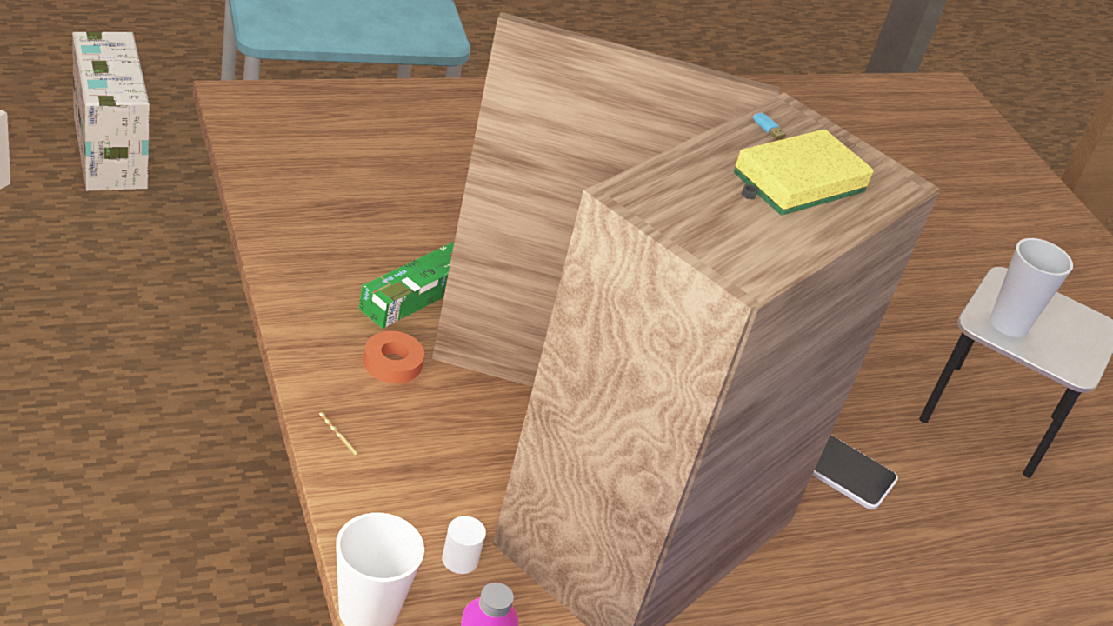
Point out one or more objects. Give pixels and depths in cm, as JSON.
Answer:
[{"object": "box", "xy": [407, 288], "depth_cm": 177.4}]

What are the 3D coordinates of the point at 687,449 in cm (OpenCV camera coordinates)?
(11.5, 12.0, 128.8)

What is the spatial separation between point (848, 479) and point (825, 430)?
0.196m

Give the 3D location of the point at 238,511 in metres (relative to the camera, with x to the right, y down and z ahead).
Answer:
(-0.525, 0.328, 2.427)

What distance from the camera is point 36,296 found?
2.716 metres

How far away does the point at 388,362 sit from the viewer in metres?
1.700

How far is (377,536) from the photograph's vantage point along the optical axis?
1431 millimetres

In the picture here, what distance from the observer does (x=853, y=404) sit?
183.5 centimetres

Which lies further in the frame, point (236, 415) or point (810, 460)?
point (236, 415)

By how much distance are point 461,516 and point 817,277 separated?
1.710ft

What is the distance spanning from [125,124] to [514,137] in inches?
62.85

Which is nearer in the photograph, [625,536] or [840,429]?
[625,536]

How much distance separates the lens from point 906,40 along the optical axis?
3570 millimetres

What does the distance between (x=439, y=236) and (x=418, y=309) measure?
0.157 m

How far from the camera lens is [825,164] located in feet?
4.307

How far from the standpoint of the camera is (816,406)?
146.7 centimetres

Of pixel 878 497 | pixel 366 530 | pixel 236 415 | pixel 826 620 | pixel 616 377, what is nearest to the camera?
pixel 616 377

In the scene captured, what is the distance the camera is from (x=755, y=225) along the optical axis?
1.264m
